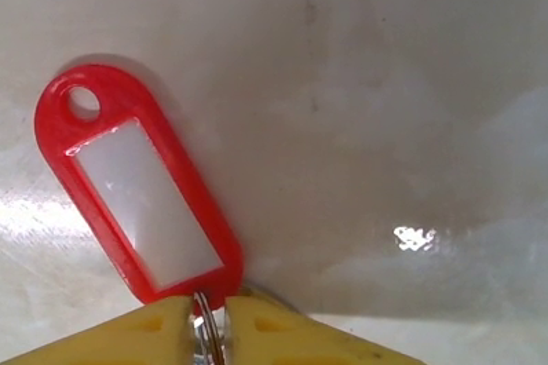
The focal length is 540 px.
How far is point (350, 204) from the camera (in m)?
0.089
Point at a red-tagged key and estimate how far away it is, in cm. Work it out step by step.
Location: (116, 153)
Opposite edges: (64, 73), (216, 308)
Size in the image = sqrt((216 - 64)^2 + (308 - 73)^2) = 280 px
True size: about 5.0 cm
Distance = focal length * true size / size in the image = 540 * 5.0 / 280 = 9.6 cm
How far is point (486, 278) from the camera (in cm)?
9.0
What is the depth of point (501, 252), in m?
0.088
